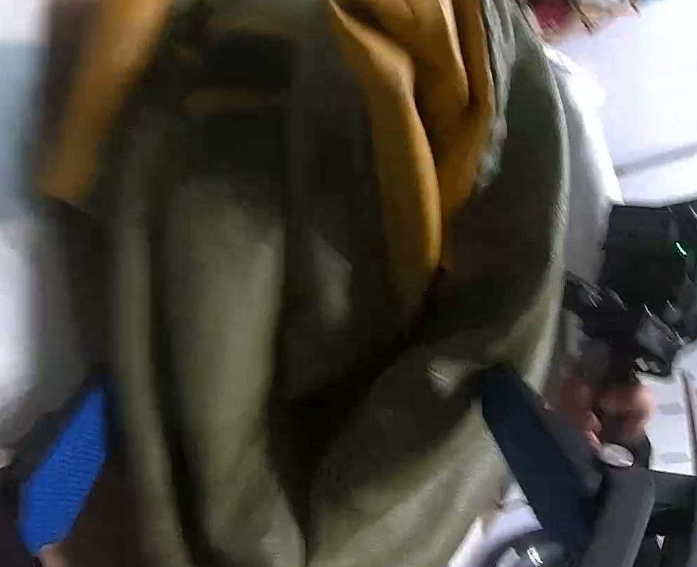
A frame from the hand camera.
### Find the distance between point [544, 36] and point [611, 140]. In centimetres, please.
About 37.9 centimetres.

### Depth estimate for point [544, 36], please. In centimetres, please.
About 98.4 centimetres.

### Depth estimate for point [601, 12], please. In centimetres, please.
About 87.0 centimetres.

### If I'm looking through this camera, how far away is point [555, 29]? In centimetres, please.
About 95.0 centimetres.

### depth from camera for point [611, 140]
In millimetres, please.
About 1101 millimetres.

